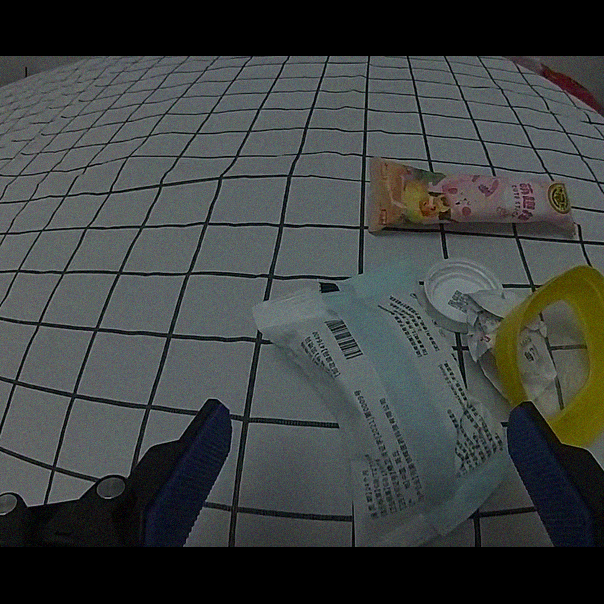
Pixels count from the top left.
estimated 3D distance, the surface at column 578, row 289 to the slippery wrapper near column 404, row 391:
0.090 m
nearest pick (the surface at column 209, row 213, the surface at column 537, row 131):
the surface at column 209, row 213
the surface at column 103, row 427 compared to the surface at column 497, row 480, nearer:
the surface at column 497, row 480
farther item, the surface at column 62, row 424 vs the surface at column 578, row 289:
the surface at column 62, row 424
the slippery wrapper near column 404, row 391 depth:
0.130 m
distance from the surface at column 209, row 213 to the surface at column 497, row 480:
0.213 m
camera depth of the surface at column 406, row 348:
0.140 m
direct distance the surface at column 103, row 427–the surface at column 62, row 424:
0.026 m
